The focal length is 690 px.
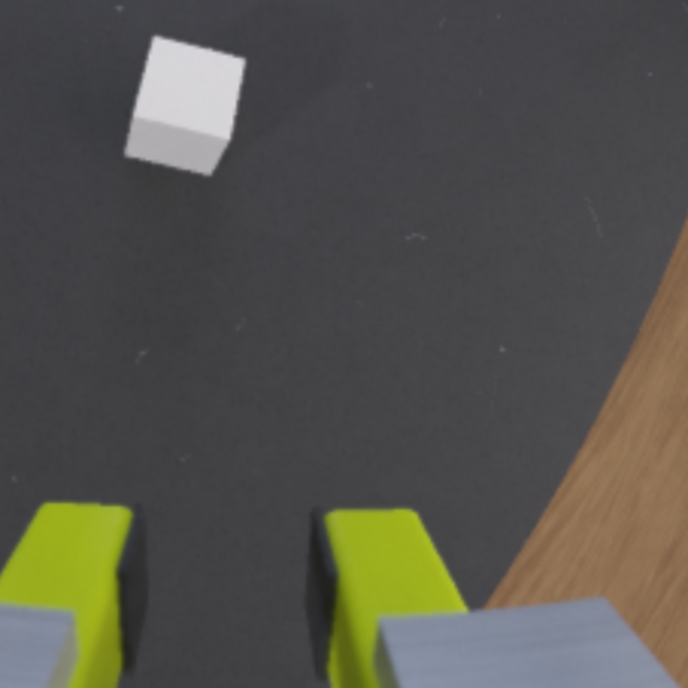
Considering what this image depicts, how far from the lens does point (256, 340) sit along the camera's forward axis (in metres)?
0.242

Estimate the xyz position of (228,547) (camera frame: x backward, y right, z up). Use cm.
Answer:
(-22.8, -3.8, -7.0)

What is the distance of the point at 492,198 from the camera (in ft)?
0.961

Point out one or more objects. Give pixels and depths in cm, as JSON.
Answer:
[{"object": "block", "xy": [186, 107], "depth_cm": 21.1}]

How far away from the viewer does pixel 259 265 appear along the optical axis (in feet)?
0.811

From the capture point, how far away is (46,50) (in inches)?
8.94

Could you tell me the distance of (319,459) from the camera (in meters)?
0.245

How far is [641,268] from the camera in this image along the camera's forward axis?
1.063 ft

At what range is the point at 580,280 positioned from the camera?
0.306m

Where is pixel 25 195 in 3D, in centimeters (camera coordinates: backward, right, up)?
(-21.7, -11.0, 5.2)

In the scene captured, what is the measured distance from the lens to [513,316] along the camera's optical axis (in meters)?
0.287
